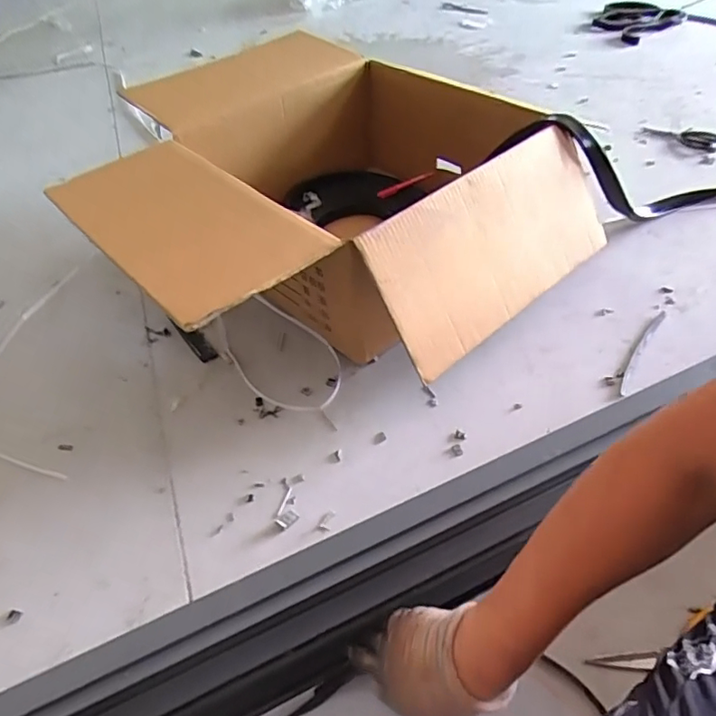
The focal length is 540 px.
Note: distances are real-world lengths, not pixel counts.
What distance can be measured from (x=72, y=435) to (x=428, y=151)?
901 millimetres

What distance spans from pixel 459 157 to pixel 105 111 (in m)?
1.303

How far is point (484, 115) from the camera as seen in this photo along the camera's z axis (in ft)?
3.368

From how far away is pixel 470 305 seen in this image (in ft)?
2.761

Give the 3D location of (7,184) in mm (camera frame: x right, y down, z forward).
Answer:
(-1016, -502, 1561)

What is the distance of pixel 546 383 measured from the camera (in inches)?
34.96

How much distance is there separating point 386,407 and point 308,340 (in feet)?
0.696

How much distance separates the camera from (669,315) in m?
0.965

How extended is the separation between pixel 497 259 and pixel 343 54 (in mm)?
669

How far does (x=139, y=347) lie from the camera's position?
1005 mm

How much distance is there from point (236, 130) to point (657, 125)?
3.597ft

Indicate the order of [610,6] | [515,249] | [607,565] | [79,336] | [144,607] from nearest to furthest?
1. [607,565]
2. [144,607]
3. [515,249]
4. [79,336]
5. [610,6]

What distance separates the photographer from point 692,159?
131.3 centimetres

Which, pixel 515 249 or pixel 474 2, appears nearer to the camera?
pixel 515 249

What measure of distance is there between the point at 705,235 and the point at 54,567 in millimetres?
1283

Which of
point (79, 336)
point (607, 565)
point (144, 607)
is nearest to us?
point (607, 565)

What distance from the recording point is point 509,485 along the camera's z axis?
1.646 feet

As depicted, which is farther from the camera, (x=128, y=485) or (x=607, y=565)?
(x=128, y=485)

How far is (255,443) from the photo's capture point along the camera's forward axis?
0.838 meters

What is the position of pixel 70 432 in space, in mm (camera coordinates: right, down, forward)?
(-471, 122, 880)

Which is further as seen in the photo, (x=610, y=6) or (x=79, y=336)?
(x=610, y=6)

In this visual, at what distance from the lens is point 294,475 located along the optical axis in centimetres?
79.2

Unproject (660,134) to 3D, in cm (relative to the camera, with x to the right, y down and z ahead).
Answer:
(78.2, -57.9, 139.1)
